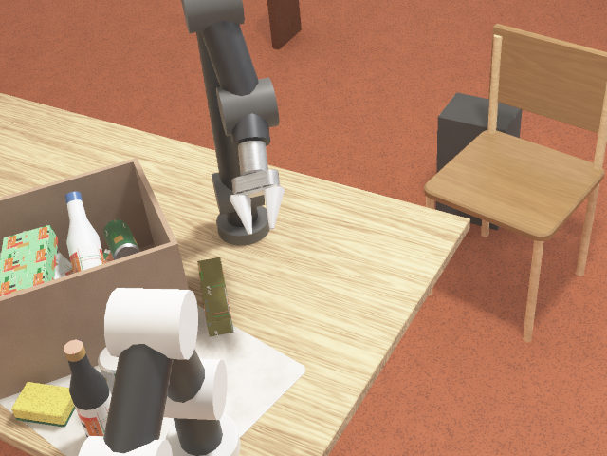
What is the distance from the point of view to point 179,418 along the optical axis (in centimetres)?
134.3

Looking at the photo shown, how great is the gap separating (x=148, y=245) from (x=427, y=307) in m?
1.36

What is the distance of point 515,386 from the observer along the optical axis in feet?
8.80

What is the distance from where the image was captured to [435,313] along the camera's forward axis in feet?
9.67

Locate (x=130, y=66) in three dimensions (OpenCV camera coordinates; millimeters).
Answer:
(-898, -839, 4483)

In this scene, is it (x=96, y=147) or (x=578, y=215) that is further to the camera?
(x=578, y=215)

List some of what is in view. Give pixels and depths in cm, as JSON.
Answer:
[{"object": "bottle", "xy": [87, 390], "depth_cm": 136.7}, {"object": "can", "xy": [119, 239], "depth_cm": 167.3}]

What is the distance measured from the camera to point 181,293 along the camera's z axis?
45.05 inches

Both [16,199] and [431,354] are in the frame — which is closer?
[16,199]

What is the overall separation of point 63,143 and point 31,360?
32.17 inches

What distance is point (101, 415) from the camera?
1.40 meters

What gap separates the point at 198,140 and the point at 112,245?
2.26m

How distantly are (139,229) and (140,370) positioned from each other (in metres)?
0.75

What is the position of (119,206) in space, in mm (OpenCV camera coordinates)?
(-378, -44, 1782)

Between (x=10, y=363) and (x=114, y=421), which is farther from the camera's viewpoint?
(x=10, y=363)

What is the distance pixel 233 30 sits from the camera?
1467 millimetres

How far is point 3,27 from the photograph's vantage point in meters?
4.97

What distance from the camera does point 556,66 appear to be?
264.1cm
